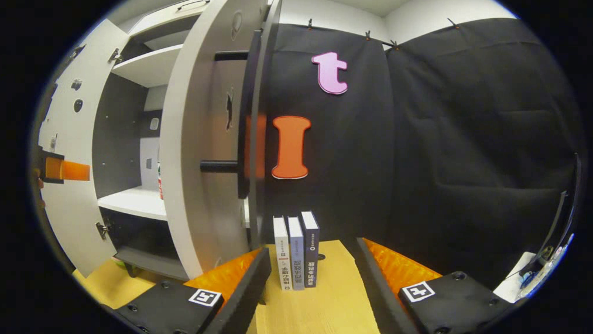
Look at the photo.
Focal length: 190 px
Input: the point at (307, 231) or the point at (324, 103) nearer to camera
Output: the point at (307, 231)
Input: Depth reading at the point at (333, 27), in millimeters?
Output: around 867 millimeters
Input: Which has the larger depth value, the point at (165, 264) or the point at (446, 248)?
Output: the point at (446, 248)
